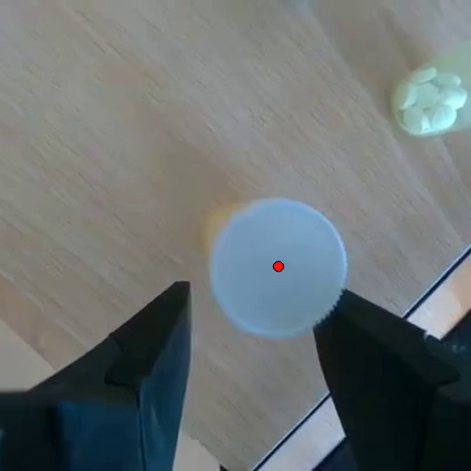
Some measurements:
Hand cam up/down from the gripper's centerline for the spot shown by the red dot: up
